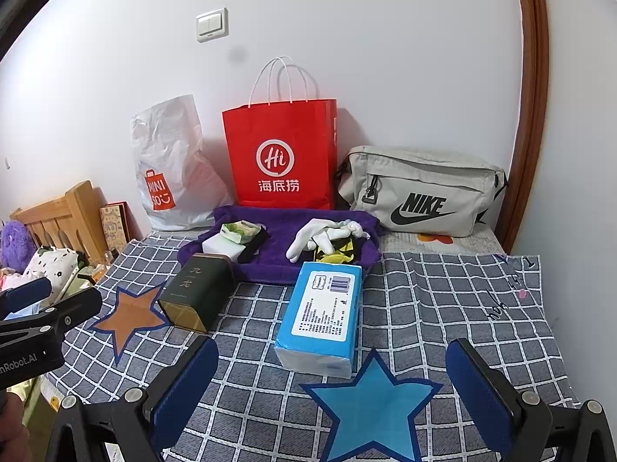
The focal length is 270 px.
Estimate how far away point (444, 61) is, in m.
0.464
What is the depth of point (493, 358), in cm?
31.7
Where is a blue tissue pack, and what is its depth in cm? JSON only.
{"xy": [316, 339], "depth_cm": 29.9}
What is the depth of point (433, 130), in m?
0.574
